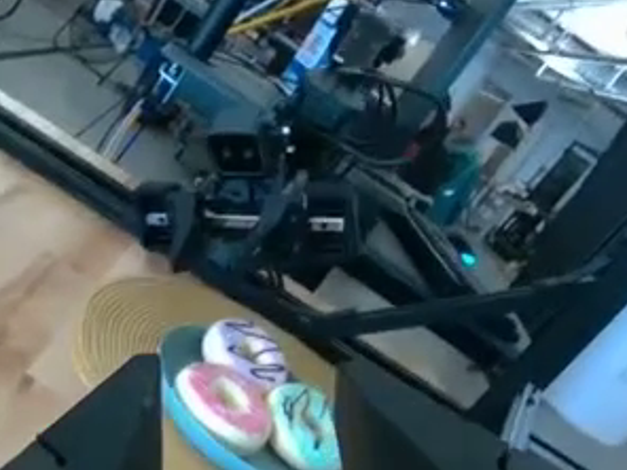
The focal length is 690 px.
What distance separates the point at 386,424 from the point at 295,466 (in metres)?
0.436

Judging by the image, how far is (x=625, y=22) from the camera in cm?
418.9

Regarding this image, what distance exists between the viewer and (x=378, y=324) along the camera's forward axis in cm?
75.7

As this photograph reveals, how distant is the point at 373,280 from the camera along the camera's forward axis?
1.032m

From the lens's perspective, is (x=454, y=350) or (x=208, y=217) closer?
(x=208, y=217)

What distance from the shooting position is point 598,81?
4.167 meters

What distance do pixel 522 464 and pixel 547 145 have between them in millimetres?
4205

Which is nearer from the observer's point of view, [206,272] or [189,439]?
[189,439]

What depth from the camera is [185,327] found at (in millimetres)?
567

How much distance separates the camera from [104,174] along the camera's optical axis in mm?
716

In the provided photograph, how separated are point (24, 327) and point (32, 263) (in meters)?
0.084

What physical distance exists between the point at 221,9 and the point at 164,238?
501 mm

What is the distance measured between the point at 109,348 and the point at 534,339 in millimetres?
467

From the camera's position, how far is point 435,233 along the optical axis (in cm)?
119.3

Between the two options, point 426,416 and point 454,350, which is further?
point 454,350

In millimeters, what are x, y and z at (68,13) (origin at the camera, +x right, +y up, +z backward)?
(-1526, 1385, -4147)

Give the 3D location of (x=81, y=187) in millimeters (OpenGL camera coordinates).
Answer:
(-231, 48, -658)

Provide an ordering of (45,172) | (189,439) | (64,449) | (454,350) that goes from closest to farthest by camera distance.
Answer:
(64,449)
(189,439)
(45,172)
(454,350)

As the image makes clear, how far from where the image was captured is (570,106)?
13.237 ft

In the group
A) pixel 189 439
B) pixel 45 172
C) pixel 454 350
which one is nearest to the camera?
pixel 189 439

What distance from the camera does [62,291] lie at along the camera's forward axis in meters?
0.498

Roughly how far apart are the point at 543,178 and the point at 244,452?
150.85 inches

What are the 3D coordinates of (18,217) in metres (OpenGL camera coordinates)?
(-0.250, 0.016, -0.550)
